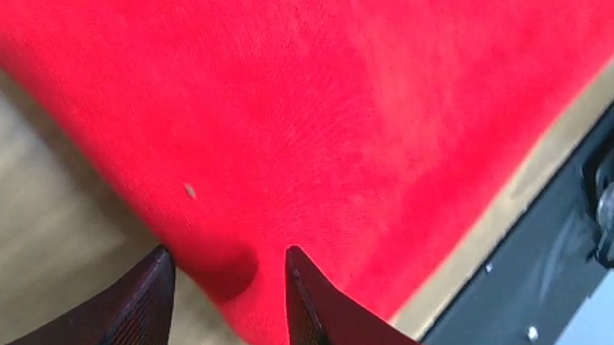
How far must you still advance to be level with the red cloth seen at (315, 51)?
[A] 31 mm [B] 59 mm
B
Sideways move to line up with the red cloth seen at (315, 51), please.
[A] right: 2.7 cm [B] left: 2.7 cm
A
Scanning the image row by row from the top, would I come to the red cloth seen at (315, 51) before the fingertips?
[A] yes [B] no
A
